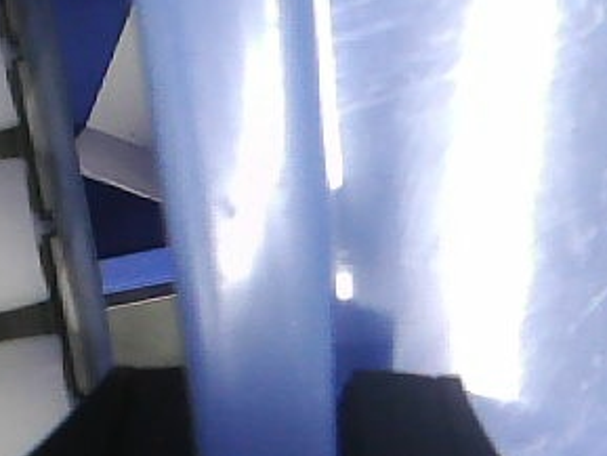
The spot at (332,297) farther than the spot at (236,389) by? Round it. about 4 centimetres
If I drew a straight line from the spot at (515,427) to the spot at (559,291), how long would it be? Round it. about 2 centimetres
Does the gap between the lens and the spot at (408,272) exceed 20 centimetres? Return a boolean. false
Please report the distance between the lens and the spot at (559,291). Round it. about 14 centimetres
What distance is there between the spot at (408,272) and the spot at (431,57)? Round it. about 3 centimetres
i need the depth for the spot at (406,362)
Round it. about 14 centimetres
How far are the spot at (236,389) and the spot at (332,297) from each other? Round it. about 4 centimetres
Estimate how far from the lens the spot at (431,57) is. Round it. about 13 centimetres
